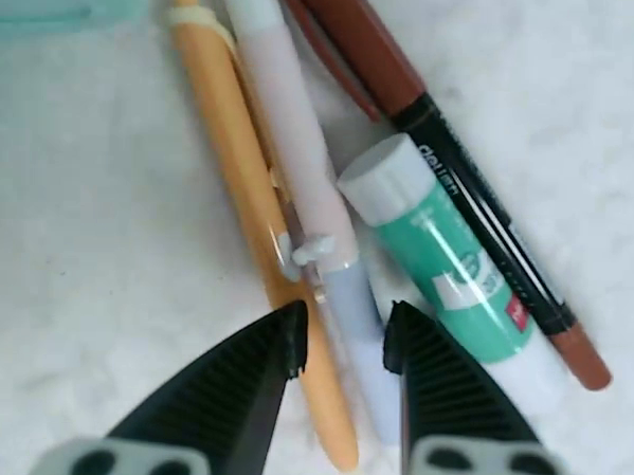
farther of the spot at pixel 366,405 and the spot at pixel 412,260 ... the spot at pixel 366,405
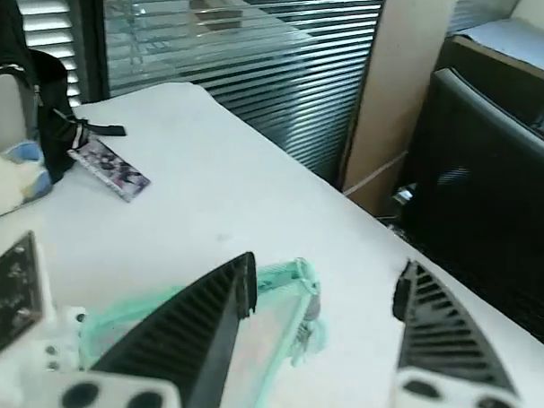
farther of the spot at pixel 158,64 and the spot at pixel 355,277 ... the spot at pixel 158,64
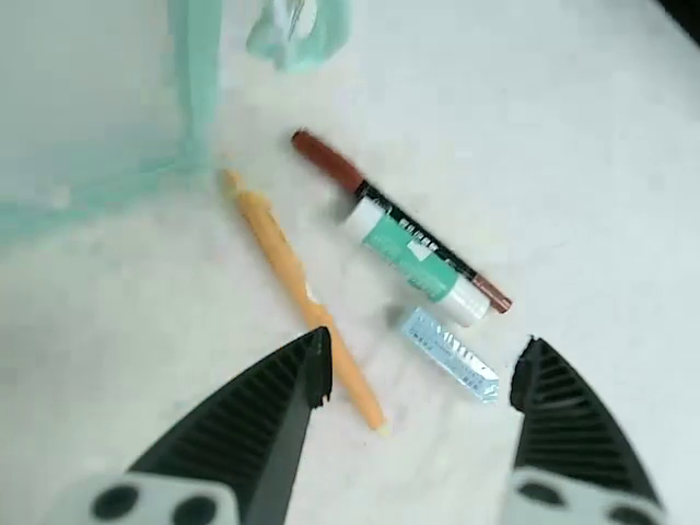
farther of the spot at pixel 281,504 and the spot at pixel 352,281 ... the spot at pixel 352,281
